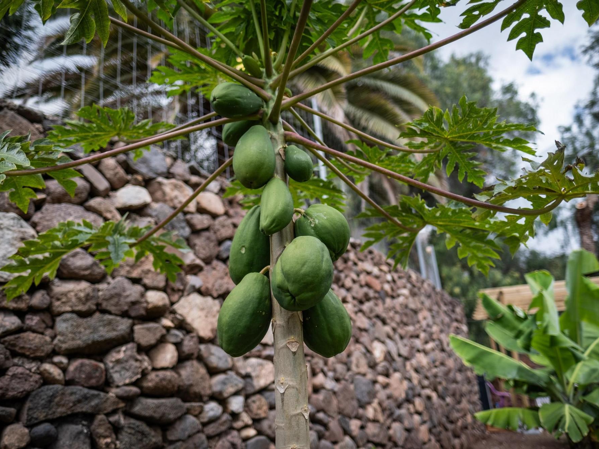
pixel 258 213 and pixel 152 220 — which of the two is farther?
pixel 152 220

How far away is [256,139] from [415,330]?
6802 mm

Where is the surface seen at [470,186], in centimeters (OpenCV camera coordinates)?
(675, -149, 1682)

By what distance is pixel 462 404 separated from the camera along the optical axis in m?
8.50

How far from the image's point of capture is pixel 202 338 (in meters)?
3.19

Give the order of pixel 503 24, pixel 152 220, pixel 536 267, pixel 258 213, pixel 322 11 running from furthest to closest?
1. pixel 536 267
2. pixel 152 220
3. pixel 322 11
4. pixel 503 24
5. pixel 258 213

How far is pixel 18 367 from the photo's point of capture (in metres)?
2.18

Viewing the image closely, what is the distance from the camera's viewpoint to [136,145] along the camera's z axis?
123cm

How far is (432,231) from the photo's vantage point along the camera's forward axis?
13999 mm

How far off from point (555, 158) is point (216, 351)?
2.73 m

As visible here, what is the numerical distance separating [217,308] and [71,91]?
3.06m

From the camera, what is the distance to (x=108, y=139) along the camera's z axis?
175cm

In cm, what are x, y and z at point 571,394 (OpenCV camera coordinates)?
(402, 252, 635)

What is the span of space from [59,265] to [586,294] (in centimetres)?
691

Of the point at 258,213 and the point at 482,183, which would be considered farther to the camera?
the point at 482,183

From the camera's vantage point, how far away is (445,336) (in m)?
8.69

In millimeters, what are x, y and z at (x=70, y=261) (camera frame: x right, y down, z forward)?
(-1412, 230, 2548)

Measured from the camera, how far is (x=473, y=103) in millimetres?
1429

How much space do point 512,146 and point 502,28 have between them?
0.39 m

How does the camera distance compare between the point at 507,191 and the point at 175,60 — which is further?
the point at 175,60

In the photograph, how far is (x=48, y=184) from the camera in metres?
2.67

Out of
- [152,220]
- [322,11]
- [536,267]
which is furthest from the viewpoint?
[536,267]

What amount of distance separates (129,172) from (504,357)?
6.15 meters
